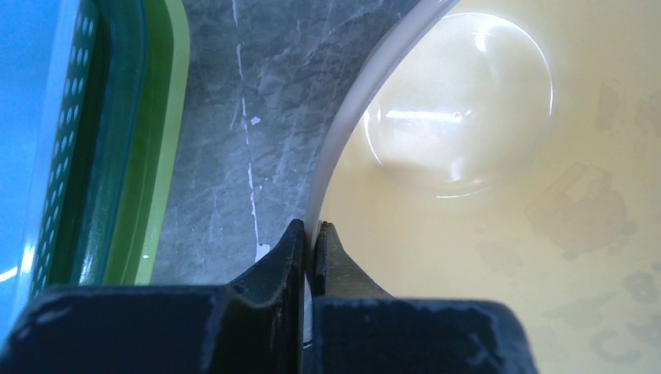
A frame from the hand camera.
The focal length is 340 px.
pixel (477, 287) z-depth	20.0 cm
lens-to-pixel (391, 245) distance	19.6 cm
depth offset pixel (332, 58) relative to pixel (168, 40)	13.0 cm
